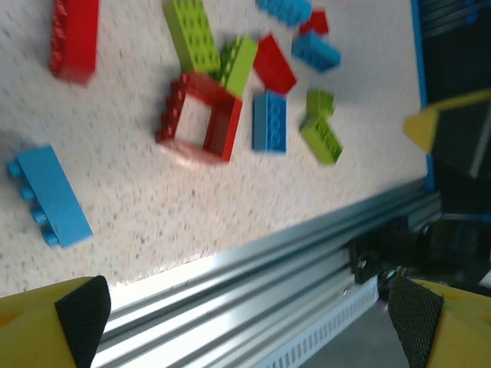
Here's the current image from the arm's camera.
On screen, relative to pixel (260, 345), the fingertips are higher.
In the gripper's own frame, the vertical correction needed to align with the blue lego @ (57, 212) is 0.026 metres down.
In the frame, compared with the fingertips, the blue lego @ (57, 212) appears higher.
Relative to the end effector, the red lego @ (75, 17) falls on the left.
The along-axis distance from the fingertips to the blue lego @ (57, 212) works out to 0.085 metres.
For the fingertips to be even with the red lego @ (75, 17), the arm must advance 0.152 metres.
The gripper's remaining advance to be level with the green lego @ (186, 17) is 0.226 metres.
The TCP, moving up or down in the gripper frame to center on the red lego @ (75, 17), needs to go 0.082 metres up.
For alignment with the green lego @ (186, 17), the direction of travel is left.
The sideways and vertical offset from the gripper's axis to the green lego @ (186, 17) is 0.056 metres to the left and 0.085 metres up.
